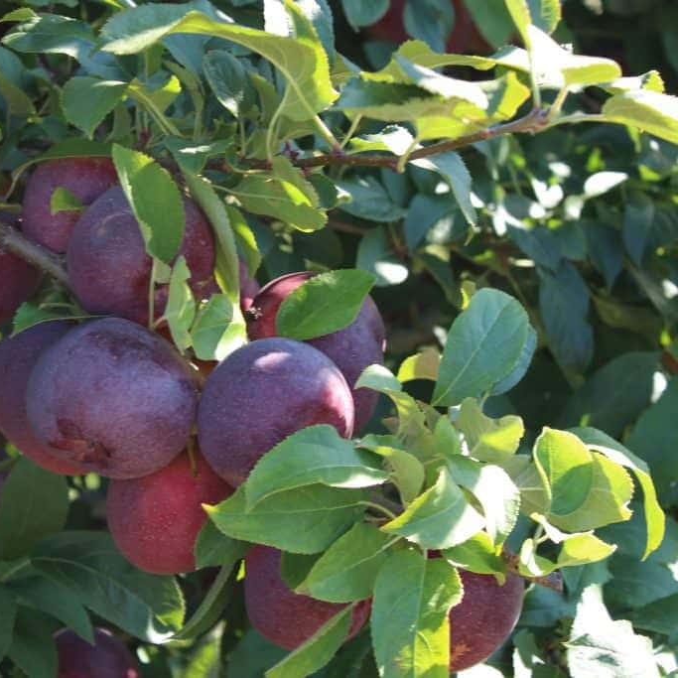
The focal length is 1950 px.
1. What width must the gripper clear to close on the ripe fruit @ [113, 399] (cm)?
7.5
